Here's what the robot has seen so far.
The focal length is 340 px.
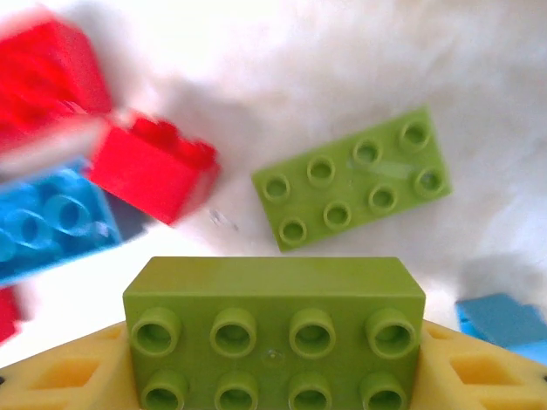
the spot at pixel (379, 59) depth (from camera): 120 mm
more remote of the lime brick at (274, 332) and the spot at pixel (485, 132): the spot at pixel (485, 132)
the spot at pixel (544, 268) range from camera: 128 mm
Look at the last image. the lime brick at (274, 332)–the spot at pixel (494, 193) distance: 101 mm
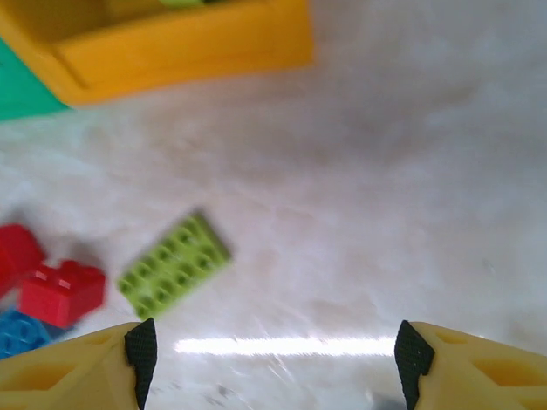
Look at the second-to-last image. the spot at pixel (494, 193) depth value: 125 mm
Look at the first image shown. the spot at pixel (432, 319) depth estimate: 134 mm
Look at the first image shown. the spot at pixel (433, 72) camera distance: 119 mm
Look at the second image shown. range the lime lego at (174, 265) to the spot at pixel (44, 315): 75 mm
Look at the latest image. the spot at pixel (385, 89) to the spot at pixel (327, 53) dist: 32 mm
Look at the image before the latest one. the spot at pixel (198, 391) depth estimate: 76 mm
